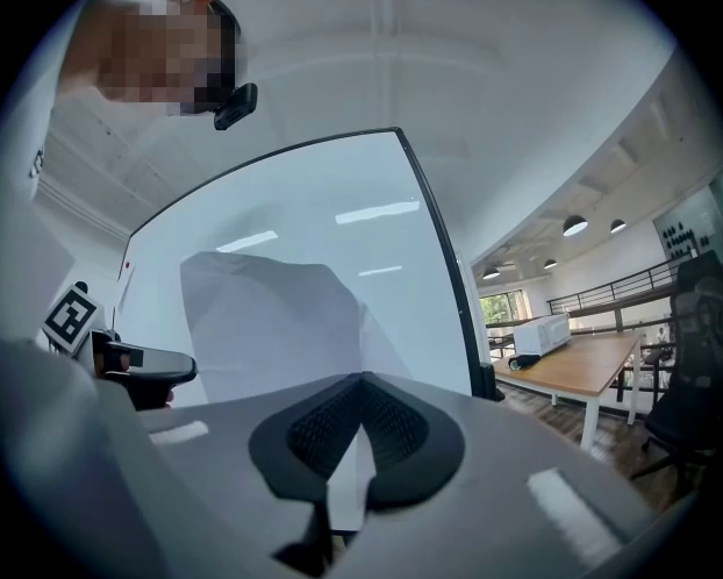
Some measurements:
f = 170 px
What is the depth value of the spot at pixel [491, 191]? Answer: Looks like 216.5 centimetres.
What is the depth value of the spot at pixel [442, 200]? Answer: Looks like 304.8 centimetres.
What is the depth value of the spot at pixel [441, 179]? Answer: Looks like 267.6 centimetres.
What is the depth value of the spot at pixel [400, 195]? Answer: Looks like 29.5 centimetres.
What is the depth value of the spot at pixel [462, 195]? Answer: Looks like 286.8 centimetres.
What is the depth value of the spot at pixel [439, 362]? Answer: Looks like 22.9 centimetres.
